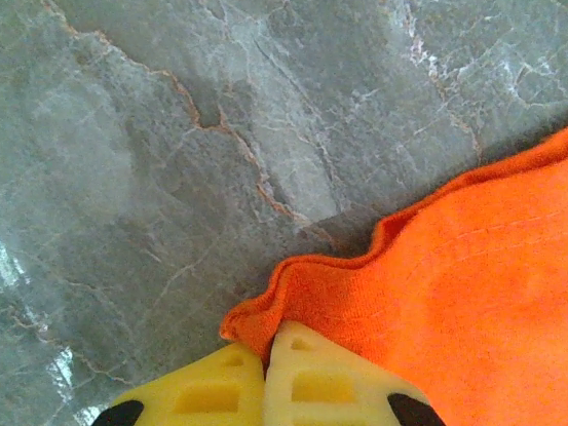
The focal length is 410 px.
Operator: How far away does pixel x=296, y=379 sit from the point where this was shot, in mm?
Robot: 71
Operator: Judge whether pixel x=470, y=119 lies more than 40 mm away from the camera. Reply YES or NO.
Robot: YES
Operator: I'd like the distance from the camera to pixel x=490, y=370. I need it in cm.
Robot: 11.6
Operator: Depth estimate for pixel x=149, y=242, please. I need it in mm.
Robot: 85
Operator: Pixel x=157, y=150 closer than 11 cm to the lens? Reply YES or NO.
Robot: YES
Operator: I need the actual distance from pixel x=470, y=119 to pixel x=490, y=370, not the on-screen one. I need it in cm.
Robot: 7.0
